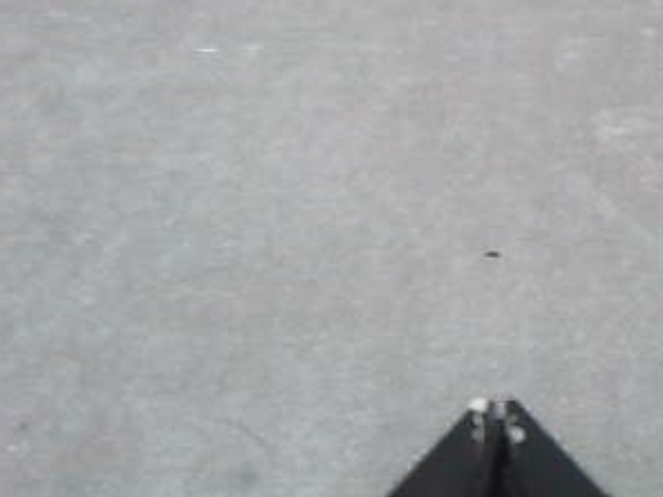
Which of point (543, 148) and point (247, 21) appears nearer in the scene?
point (543, 148)

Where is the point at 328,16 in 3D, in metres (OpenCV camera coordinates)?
(-0.001, -0.096, 0.425)

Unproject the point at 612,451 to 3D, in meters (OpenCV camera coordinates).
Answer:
(0.069, 0.051, 0.247)

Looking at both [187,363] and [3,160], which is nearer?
[187,363]

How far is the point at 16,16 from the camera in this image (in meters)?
0.446

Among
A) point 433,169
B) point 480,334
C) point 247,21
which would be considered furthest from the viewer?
point 247,21

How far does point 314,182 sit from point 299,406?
9.5 cm

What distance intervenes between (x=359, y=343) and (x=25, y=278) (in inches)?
4.10

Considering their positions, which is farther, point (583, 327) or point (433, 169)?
point (433, 169)

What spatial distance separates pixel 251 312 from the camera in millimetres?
298

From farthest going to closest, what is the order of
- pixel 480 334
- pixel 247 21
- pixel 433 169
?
pixel 247 21 > pixel 433 169 > pixel 480 334

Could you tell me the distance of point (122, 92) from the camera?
15.49 inches

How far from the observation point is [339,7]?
431mm

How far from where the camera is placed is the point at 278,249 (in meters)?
0.317

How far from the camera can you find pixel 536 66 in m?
0.383

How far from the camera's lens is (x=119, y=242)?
327 millimetres

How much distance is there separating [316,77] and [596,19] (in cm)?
11.9

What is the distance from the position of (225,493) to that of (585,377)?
0.315 feet

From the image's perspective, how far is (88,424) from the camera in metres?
0.274

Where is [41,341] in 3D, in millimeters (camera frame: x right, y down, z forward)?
(-79, 26, 299)

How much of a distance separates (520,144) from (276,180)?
0.084 m

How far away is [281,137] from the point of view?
1.187 feet

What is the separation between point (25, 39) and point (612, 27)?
23.5cm
